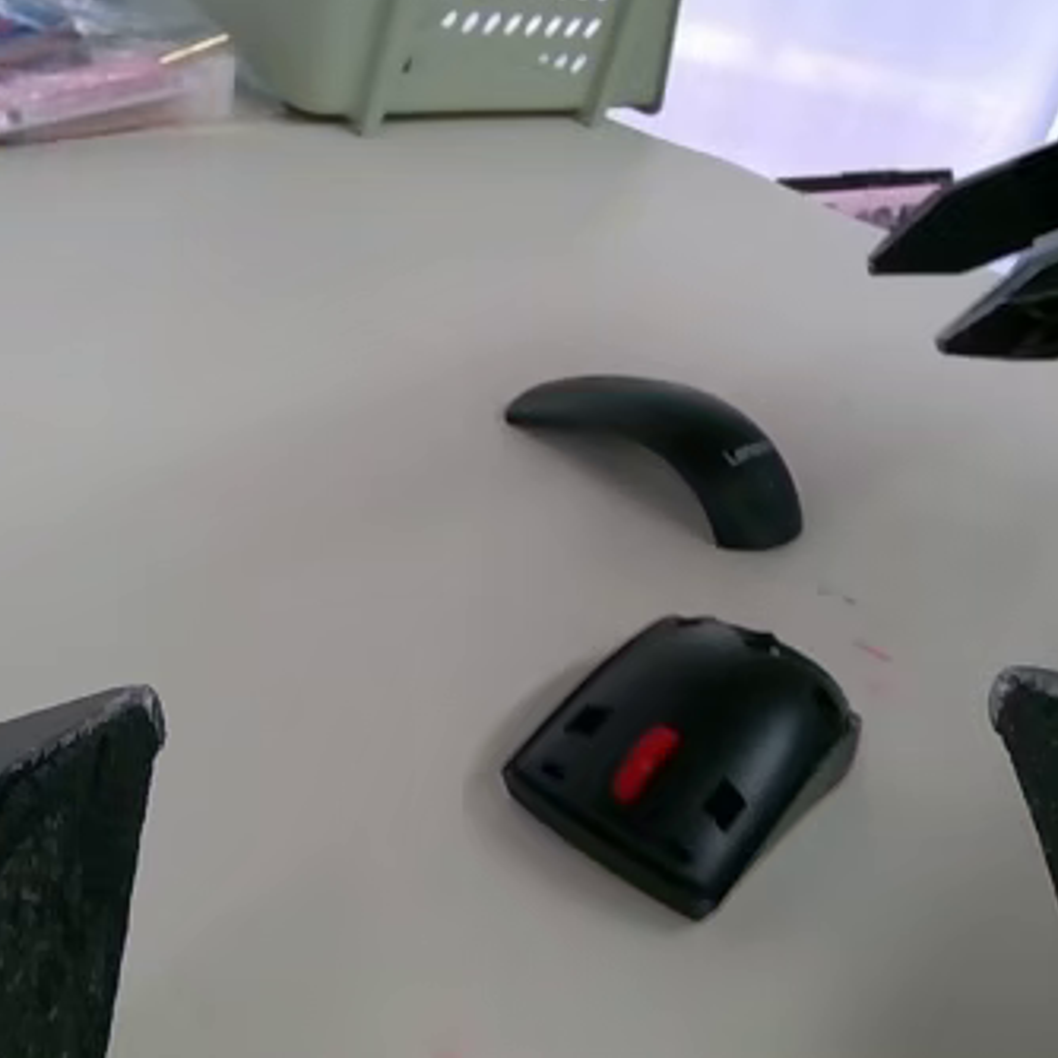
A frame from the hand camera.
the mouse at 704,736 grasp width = 54 mm
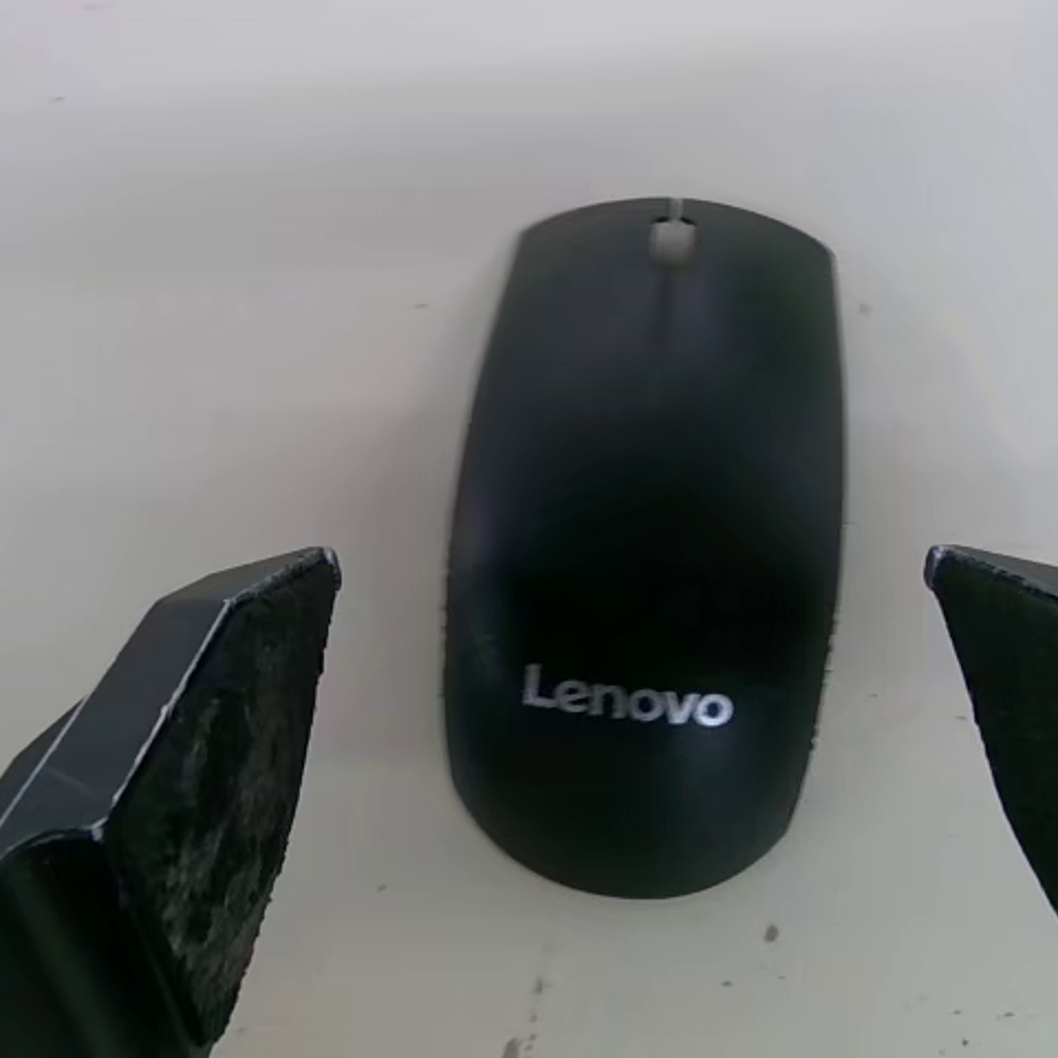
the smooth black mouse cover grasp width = 53 mm
